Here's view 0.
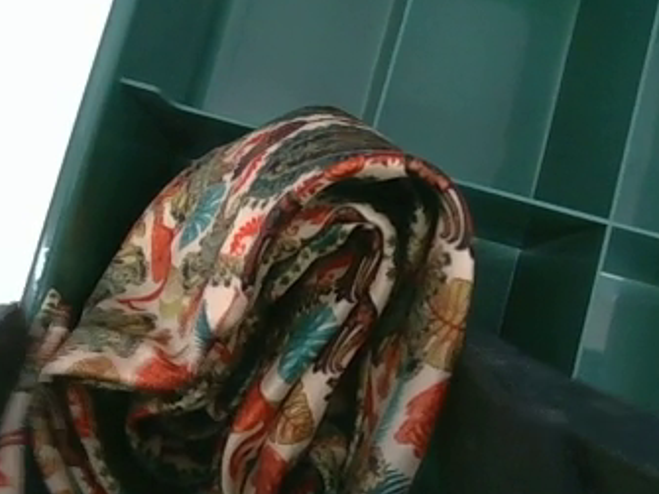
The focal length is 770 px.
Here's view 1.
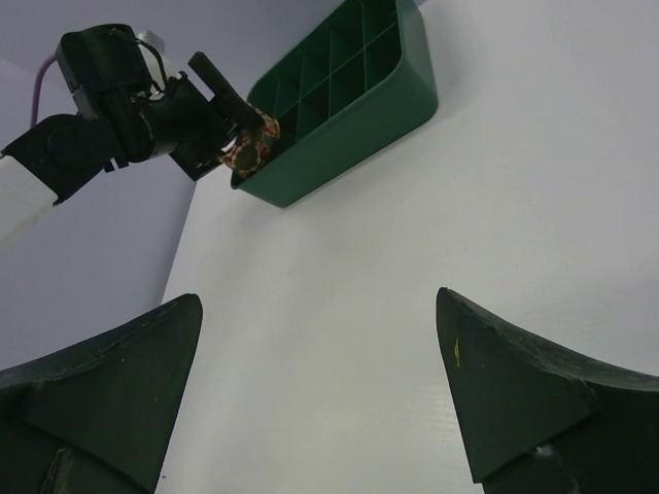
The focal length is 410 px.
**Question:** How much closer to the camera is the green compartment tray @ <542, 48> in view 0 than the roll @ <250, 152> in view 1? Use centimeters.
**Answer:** 28.3 centimetres.

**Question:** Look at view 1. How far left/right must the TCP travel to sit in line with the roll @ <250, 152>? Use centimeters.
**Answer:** Left by 9.9 centimetres.

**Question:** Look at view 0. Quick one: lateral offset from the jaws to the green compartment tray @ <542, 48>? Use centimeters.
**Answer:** Right by 10.1 centimetres.

